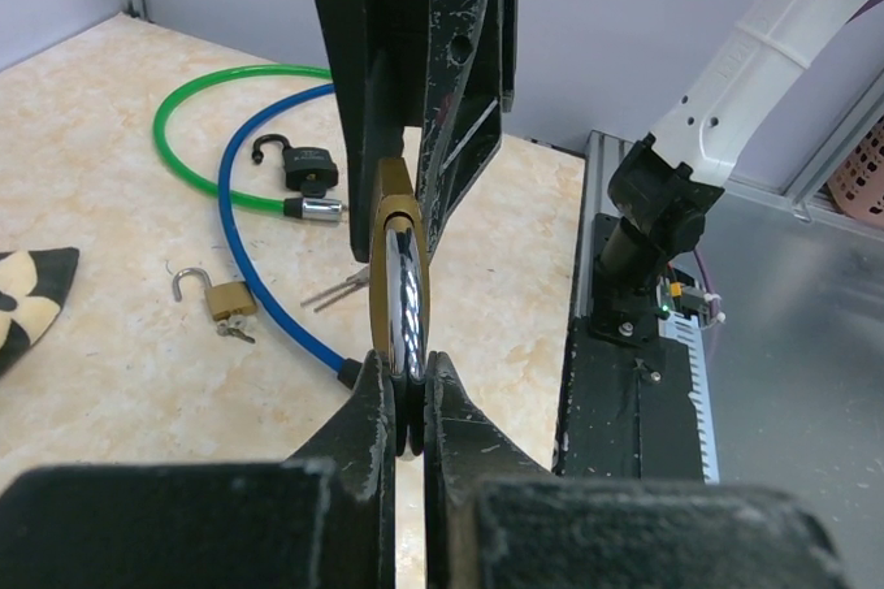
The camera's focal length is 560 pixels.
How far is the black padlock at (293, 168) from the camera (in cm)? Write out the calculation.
Real size ≈ 4.8 cm
Opposite edges: (287, 187), (300, 147)
Size in the image = √((300 - 287)² + (187 - 147)²) = 42 px
Depth = focal length · real size / size in the image = 560 · 4.8 / 42 = 64.0 cm
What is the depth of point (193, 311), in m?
0.471
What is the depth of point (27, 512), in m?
0.036
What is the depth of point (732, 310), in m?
0.601
